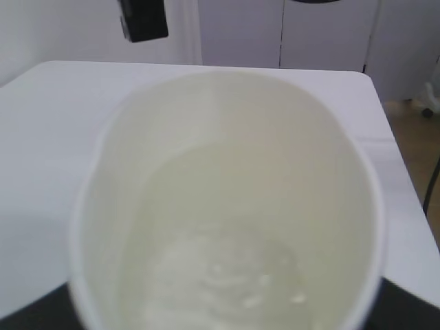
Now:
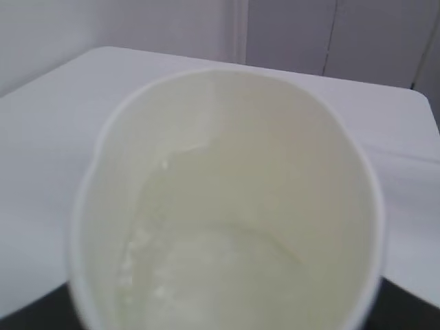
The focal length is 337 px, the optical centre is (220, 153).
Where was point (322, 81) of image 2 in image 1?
[272, 73]
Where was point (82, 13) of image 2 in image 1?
[20, 30]
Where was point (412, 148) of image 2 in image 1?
[360, 128]
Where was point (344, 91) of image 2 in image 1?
[293, 80]
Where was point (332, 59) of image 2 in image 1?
[286, 51]
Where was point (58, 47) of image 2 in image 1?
out of view
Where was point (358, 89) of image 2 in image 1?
[306, 77]
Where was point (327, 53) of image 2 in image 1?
[280, 46]
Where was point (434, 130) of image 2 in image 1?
[379, 109]
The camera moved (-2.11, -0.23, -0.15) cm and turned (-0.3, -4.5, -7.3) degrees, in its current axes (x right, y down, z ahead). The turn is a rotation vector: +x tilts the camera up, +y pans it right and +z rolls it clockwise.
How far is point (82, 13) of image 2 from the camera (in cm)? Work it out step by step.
Same point in image 1: (20, 30)
Lens distortion: small
With the camera's turn undone = (20, 30) rotated by (0.3, 4.5, 7.3) degrees = (70, 11)
Disparity in x = 70 − 82 = -12 px
Pixels from centre = 70 − 220 = -150 px
Depth = (focal length × move right − pixels from centre × move ahead) ÷ disparity = (337 × (-2.11) − (-150) × (-0.15)) ÷ (-12) = (-711.07 − 22.5) ÷ (-12) = -733.57 ÷ (-12) = 61.1 cm
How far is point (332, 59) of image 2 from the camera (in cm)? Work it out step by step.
Same point in image 1: (286, 51)
Lens distortion: small
With the camera's turn undone = (286, 51) rotated by (0.3, 4.5, 7.3) degrees = (327, 58)
Disparity in x = 327 − 332 = -5 px, too small to triangulate
Depth by eye ≈ 152.8 cm
